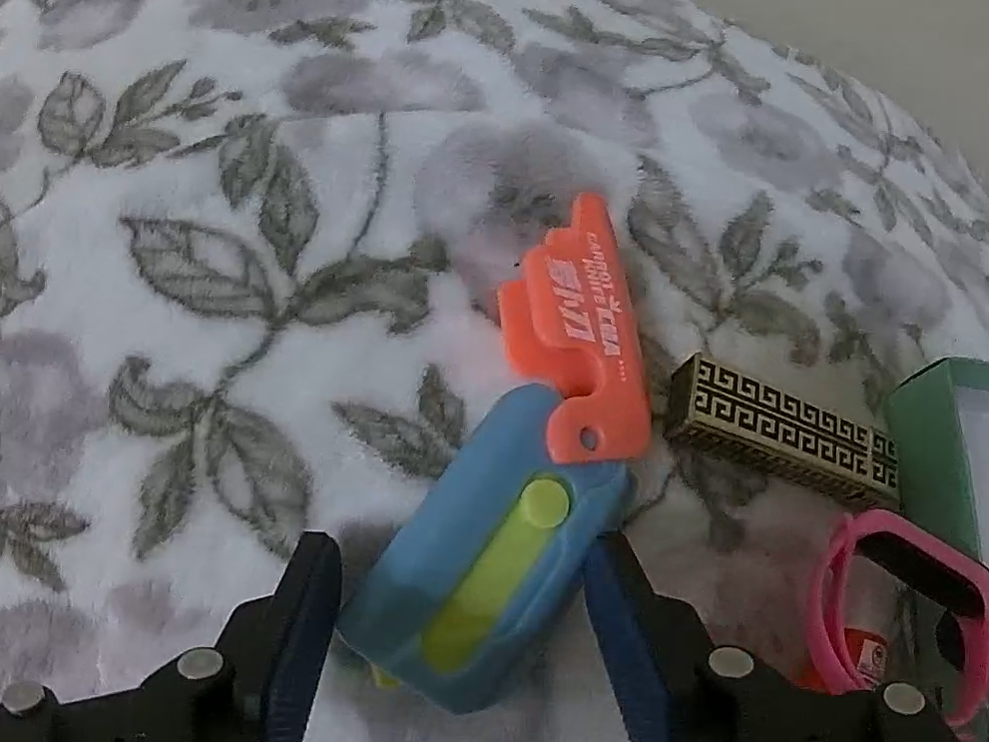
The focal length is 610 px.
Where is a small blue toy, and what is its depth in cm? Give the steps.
Location: (468, 585)
Opposite edges: (426, 499), (564, 603)
Apparent size = sqrt((564 - 426)^2 + (603 - 499)^2) = 173 px
Real size: about 3.5 cm
Distance from the camera = focal length * real size / apparent size = 610 * 3.5 / 173 = 12.3 cm
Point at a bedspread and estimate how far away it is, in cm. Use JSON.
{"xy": [86, 261], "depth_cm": 14.5}
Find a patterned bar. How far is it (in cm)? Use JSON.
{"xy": [723, 409], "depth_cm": 14.4}
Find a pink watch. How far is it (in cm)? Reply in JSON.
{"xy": [939, 571], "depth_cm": 11.1}
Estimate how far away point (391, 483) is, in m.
0.138
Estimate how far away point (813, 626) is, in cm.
11.6
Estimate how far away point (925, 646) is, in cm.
13.7
